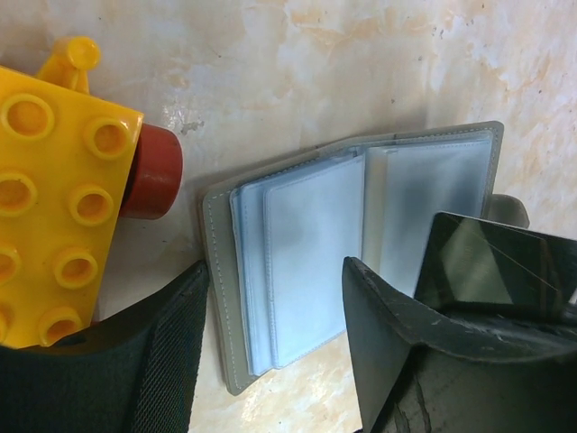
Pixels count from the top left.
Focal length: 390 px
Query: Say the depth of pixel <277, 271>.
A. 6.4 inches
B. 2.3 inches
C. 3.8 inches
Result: A
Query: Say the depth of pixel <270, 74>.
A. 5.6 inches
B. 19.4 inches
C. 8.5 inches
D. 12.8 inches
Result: A
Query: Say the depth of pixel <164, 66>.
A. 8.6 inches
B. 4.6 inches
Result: B
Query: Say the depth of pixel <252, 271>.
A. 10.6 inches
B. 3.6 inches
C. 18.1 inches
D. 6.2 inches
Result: D
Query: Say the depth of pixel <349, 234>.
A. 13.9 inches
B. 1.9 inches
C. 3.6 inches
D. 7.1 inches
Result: D
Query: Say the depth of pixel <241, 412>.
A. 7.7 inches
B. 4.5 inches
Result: A
